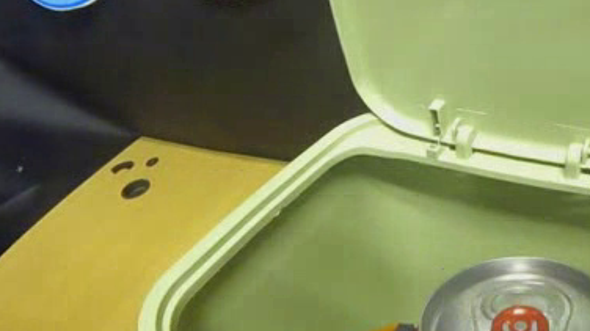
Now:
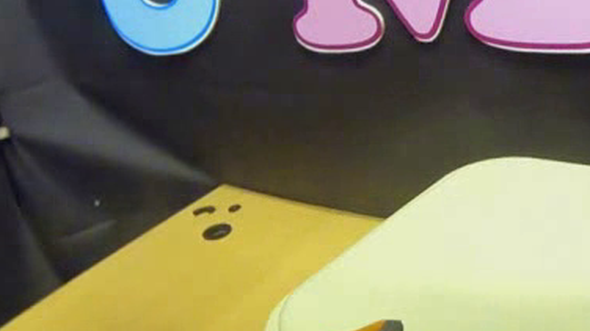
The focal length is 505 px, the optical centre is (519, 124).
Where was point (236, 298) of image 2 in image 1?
[157, 258]
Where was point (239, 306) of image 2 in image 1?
[160, 266]
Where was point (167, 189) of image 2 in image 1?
[86, 147]
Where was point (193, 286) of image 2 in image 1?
[117, 249]
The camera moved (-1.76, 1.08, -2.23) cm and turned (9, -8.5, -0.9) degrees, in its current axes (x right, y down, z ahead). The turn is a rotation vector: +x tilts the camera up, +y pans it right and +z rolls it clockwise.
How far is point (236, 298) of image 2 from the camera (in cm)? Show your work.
Match in image 1: (157, 258)
Lens distortion: too large to triangulate
Depth by eye ≈ 54.4 cm
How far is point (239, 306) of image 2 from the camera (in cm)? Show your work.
Match in image 1: (160, 266)
Lens distortion: too large to triangulate
Depth by eye ≈ 53.1 cm
